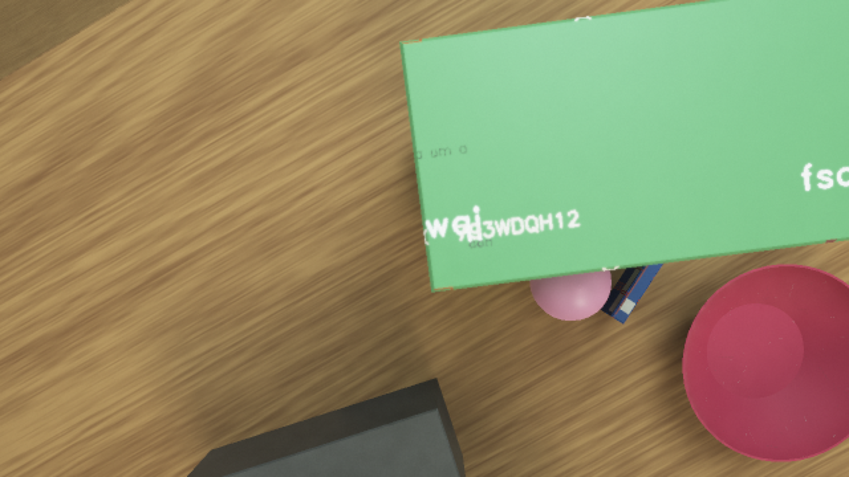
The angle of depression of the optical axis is 87°.
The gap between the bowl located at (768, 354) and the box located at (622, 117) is 44 millimetres.
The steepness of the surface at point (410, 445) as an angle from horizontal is 0°.
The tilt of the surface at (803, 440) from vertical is 37°.
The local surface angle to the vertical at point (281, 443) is 0°.
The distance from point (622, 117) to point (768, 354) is 245 millimetres.
